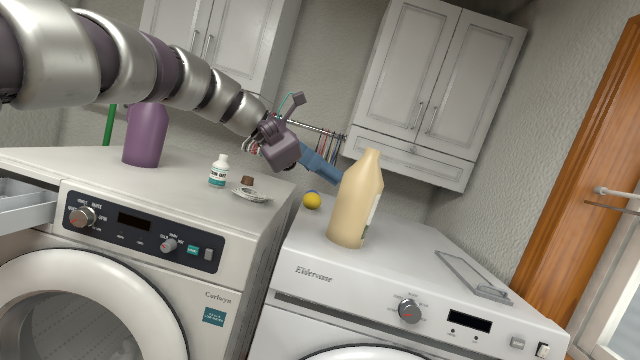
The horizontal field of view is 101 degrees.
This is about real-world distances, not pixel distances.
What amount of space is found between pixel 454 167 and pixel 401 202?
1.374 feet

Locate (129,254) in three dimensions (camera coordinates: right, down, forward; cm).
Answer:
(-44.4, 17.3, 62.2)

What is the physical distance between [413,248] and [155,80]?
846mm

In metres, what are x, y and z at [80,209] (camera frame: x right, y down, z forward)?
(-0.525, 0.065, 0.586)

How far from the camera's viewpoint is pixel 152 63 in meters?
0.317

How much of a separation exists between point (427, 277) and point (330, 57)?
4.136 ft

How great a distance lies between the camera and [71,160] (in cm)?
72.0

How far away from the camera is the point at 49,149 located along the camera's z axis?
0.751 m

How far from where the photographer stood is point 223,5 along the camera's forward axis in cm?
118.8

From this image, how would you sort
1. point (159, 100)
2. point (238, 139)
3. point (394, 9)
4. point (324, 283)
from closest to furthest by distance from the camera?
point (159, 100) < point (324, 283) < point (394, 9) < point (238, 139)

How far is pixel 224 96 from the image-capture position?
0.454 meters

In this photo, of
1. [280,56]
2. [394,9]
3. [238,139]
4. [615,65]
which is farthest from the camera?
[238,139]

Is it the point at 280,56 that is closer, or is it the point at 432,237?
the point at 432,237

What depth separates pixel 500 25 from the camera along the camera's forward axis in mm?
1164

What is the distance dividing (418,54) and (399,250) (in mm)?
879

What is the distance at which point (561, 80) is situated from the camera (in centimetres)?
91.1

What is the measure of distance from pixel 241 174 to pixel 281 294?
2.318 feet

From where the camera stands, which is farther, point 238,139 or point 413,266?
point 238,139

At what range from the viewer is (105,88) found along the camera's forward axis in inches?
11.29

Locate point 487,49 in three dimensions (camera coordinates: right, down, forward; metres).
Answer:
(0.739, -0.576, 1.180)

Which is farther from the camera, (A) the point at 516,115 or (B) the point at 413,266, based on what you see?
(A) the point at 516,115

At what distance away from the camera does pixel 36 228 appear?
62.2 centimetres

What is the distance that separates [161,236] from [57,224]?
246mm
